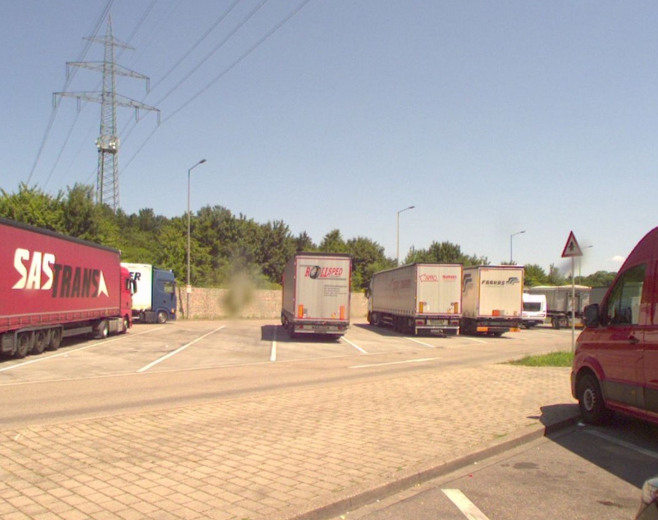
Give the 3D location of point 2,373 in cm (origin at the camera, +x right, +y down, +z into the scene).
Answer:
(-802, 272, 1365)

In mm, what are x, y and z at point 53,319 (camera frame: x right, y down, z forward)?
(-9405, 1965, 19265)

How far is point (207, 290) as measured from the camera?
49893 millimetres

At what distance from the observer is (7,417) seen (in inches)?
310

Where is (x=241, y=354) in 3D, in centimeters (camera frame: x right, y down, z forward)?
(-311, 324, 2011)

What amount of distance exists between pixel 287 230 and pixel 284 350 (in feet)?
132

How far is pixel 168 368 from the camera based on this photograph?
15901 mm

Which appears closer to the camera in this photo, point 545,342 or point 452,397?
point 452,397

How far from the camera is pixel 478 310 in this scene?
33794 mm

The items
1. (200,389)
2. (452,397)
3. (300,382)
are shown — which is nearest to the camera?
(452,397)

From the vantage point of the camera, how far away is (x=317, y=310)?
27.0 m

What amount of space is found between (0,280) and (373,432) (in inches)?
509

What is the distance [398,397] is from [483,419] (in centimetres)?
189

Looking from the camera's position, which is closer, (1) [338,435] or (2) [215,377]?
(1) [338,435]

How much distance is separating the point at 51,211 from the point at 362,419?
4168 centimetres

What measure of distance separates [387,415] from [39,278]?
14.3 m

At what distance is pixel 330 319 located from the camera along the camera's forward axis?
87.9 feet

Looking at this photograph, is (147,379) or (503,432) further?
(147,379)

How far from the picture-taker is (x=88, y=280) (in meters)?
22.8

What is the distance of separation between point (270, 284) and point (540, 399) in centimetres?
4959

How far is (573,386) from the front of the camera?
8930 millimetres

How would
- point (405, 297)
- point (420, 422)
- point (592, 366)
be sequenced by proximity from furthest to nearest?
1. point (405, 297)
2. point (592, 366)
3. point (420, 422)

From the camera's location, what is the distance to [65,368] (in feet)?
49.9
